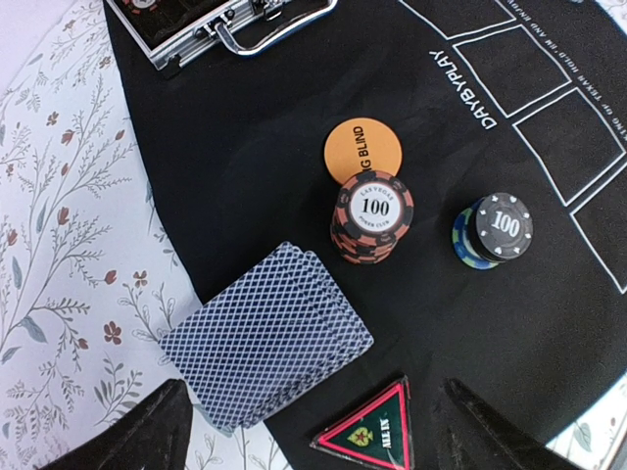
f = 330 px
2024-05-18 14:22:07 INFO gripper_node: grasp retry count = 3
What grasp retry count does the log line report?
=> The log line reports a grasp retry count of 3.
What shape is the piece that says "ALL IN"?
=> It's a triangle.
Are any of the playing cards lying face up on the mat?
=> No, none are.
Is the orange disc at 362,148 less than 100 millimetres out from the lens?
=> Nope.
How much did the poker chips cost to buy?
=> The photo can't tell me that.
